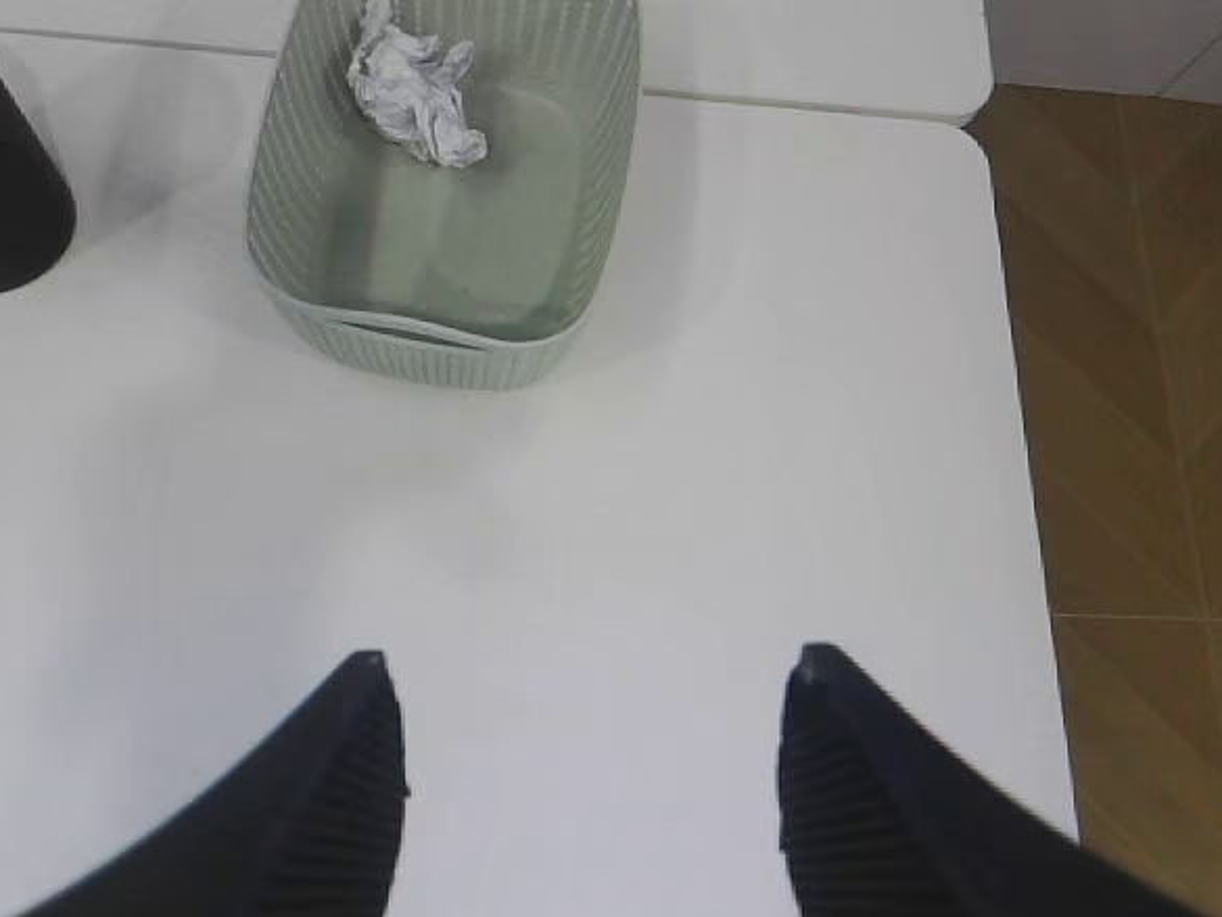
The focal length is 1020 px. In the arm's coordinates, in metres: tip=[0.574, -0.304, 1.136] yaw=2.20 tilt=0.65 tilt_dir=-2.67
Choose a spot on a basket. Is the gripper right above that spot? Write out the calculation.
Basket: at (441, 276)
Going straight down, the gripper lands at: (478, 683)
Error right in the image ≈ -0.021 m
Error up in the image ≈ 0.202 m
Image right, in the arm's axes = (cos(yaw), sin(yaw)) = (cos(2.20), sin(2.20)) = (-0.589, 0.808)
Image up, in the arm's axes = (-sin(yaw), cos(yaw)) = (-0.808, -0.589)
Move = error right × image right + error up × image up = -0.021 × (-0.589, 0.808) + 0.202 × (-0.808, -0.589) = (-0.151, -0.136) m
Target = tip + move = (0.574, -0.304) + (-0.151, -0.136) = (0.423, -0.440) m
Length of the move = √((-0.151)² + (-0.136)²) = 0.203 m
Lined up (within 0.02 m)? 0.203 ≥ 0.02, so no
